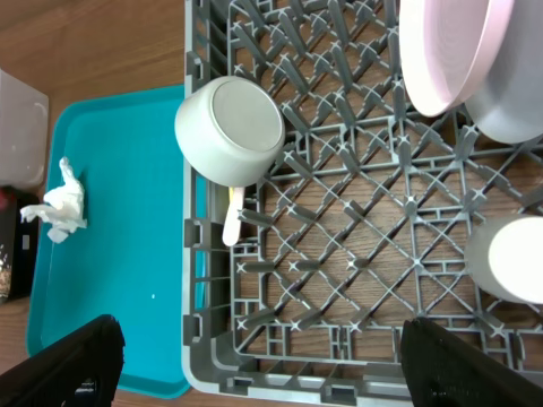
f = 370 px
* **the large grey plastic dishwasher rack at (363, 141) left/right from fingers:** right 4.4 inches
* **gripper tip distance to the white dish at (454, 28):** 13.3 inches
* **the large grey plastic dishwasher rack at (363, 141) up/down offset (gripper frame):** down 1.5 inches
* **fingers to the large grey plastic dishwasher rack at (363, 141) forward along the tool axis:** 13.1 inches
